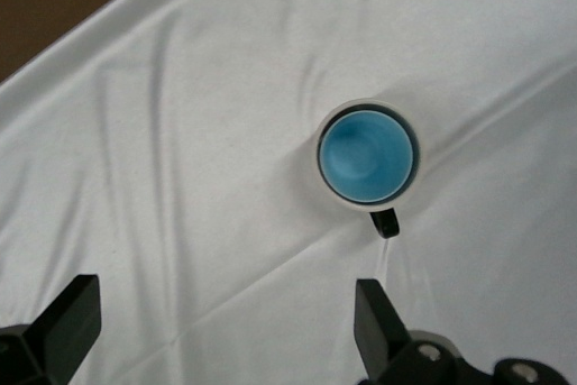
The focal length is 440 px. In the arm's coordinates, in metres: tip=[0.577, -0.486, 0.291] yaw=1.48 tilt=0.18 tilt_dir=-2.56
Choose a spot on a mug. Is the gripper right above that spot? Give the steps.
Mug: pixel (335, 119)
Spot straight below the gripper: (278, 207)
Error right in the image ≈ 0.055 m
Error up in the image ≈ 0.083 m
Image right, in the arm's axes = (cos(yaw), sin(yaw)) = (cos(1.48), sin(1.48)) = (0.091, 0.996)
Image up, in the arm's axes = (-sin(yaw), cos(yaw)) = (-0.996, 0.091)
Move = error right × image right + error up × image up = 0.055 × (0.091, 0.996) + 0.083 × (-0.996, 0.091) = (-0.078, 0.062) m
New position = tip + move = (0.577, -0.486) + (-0.078, 0.062) = (0.499, -0.424) m
Distance to move = √((-0.078)² + 0.062²) = 0.100 m
Lined up (within 0.02 m)? 0.100 ≥ 0.02, so no
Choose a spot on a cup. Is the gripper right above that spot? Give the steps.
Cup: pixel (366, 155)
Spot straight below the gripper: (278, 207)
Error right in the image ≈ 0.082 m
Error up in the image ≈ 0.053 m
Image right, in the arm's axes = (cos(yaw), sin(yaw)) = (cos(1.48), sin(1.48)) = (0.091, 0.996)
Image up, in the arm's axes = (-sin(yaw), cos(yaw)) = (-0.996, 0.091)
Move = error right × image right + error up × image up = 0.082 × (0.091, 0.996) + 0.053 × (-0.996, 0.091) = (-0.045, 0.086) m
New position = tip + move = (0.577, -0.486) + (-0.045, 0.086) = (0.532, -0.400) m
Distance to move = √((-0.045)² + 0.086²) = 0.097 m
Lined up (within 0.02 m)? 0.097 ≥ 0.02, so no
